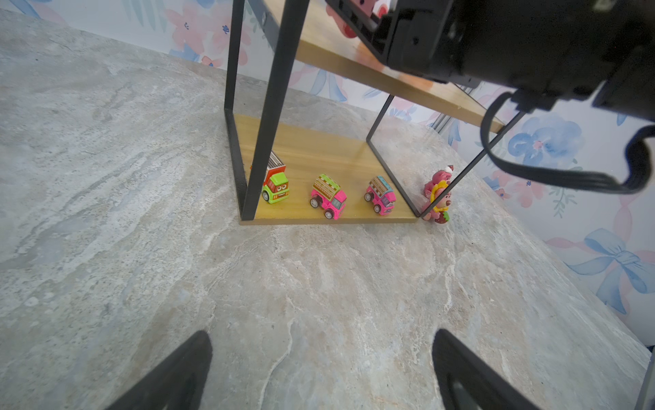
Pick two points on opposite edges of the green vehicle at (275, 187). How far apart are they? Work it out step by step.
True size ≈ 4.6 cm
Edge pixels: (272, 203), (282, 162)
Apparent size = sqrt((282 - 272)^2 + (203 - 162)^2) = 42 px
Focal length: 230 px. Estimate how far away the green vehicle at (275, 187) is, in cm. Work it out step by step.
Distance from the camera = focal length * true size / apparent size = 230 * 4.6 / 42 = 25.2 cm
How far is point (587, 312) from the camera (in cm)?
44.0
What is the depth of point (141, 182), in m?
0.237
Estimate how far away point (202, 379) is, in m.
0.085
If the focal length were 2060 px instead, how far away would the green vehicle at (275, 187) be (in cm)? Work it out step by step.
Distance from the camera = focal length * true size / apparent size = 2060 * 4.6 / 42 = 225.6 cm
